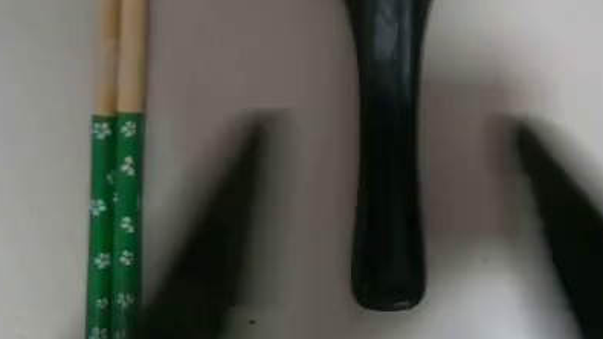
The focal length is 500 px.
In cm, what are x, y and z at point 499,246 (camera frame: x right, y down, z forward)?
(6.4, 2.5, 15.6)

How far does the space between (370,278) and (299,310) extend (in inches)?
1.20

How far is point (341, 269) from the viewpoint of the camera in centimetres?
16.3

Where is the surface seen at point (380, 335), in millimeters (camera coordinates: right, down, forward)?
(26, 54, 163)

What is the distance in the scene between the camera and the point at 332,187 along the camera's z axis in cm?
16.2

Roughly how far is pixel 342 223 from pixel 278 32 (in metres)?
0.07

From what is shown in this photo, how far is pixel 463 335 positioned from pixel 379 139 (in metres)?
0.07

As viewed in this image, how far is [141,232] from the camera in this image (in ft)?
0.55

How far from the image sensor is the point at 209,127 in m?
0.17

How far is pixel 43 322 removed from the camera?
172 millimetres

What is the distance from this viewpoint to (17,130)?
0.17 metres

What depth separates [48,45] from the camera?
166 millimetres

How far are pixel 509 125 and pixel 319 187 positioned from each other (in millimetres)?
64

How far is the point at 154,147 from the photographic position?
166 millimetres

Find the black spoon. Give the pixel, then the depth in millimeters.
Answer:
(385, 93), 136 millimeters
